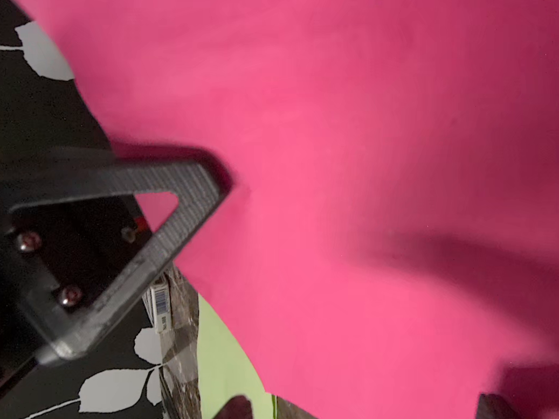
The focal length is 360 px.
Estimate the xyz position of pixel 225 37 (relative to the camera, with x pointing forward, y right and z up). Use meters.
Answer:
(0.096, -0.013, 0.040)

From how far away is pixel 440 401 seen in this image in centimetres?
10.6

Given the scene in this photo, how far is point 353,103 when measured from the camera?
0.288 feet

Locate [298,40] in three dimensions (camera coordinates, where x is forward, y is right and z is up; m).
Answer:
(0.086, 0.005, 0.037)

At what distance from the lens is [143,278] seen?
13.3 centimetres

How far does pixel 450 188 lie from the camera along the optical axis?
0.083 m

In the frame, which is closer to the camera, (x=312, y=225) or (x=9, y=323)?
(x=312, y=225)

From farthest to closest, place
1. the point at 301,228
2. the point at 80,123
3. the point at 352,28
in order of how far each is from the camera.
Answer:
the point at 80,123
the point at 301,228
the point at 352,28

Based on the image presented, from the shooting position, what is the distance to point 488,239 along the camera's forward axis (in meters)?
0.080

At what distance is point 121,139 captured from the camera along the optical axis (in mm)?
138

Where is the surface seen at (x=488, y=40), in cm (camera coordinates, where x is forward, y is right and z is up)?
(6.2, 4.0, 3.0)

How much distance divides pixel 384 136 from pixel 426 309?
0.166 ft

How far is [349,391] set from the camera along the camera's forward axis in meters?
0.142

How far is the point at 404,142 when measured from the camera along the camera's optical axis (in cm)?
8.5

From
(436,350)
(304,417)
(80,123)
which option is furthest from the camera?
(80,123)

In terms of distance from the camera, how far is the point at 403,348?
11.4cm

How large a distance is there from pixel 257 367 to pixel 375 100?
14.0cm

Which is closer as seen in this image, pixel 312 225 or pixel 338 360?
pixel 312 225

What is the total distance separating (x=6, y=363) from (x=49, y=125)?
0.449 m

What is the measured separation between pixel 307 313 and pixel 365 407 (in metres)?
0.041

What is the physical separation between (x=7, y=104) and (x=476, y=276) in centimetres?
56.4

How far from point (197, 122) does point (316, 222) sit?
0.047 metres

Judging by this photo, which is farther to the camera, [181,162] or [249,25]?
[181,162]
